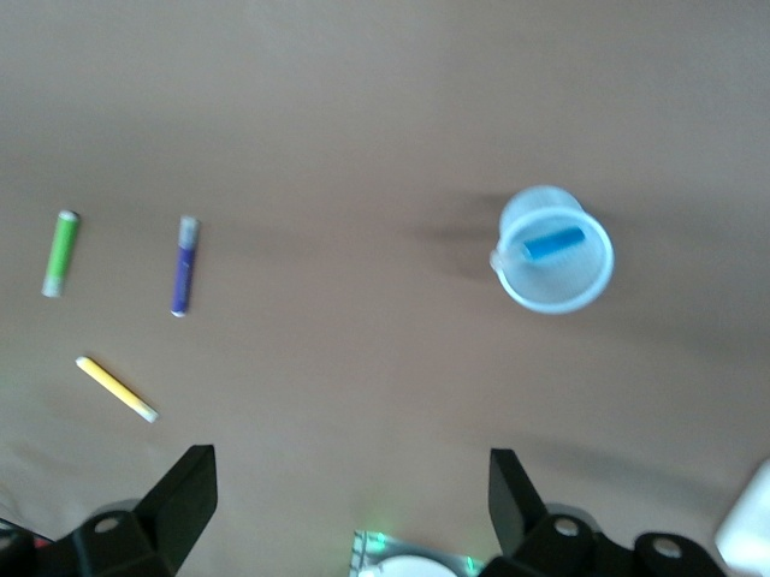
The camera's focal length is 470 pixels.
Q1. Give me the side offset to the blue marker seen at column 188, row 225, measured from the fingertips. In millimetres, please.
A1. 215 mm left.

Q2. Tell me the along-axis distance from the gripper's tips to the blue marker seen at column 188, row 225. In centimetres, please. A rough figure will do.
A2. ~38 cm.

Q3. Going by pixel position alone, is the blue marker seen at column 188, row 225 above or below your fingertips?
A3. Above.

